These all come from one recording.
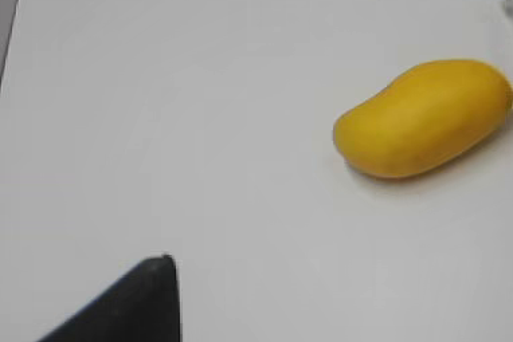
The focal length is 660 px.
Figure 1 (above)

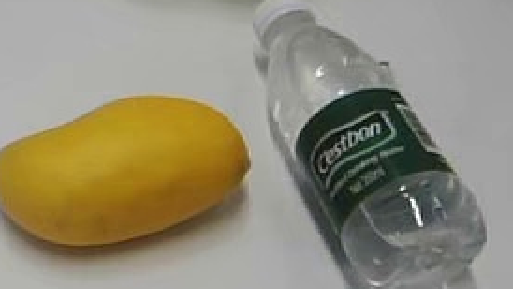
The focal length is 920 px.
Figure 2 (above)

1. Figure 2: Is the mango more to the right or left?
left
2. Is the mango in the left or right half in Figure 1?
right
